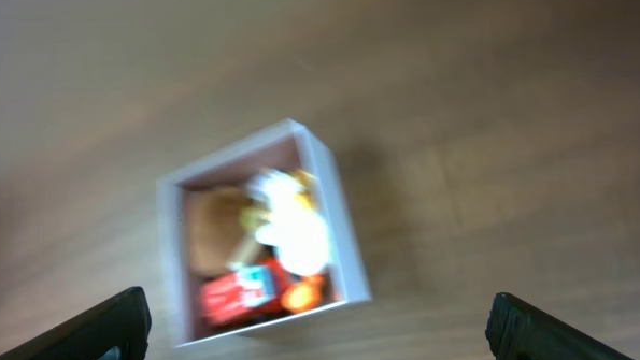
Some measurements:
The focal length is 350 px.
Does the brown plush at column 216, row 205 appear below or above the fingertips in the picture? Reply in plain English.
In the picture, the brown plush at column 216, row 205 is above the fingertips.
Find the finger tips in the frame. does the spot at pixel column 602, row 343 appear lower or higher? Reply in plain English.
In the frame, the spot at pixel column 602, row 343 appears lower than the finger tips.
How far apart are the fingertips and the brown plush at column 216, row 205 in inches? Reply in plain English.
That's about 13.1 in.
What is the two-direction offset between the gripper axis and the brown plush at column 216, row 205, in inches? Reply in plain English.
You'd move 5.0 in to the left and 5.0 in down.
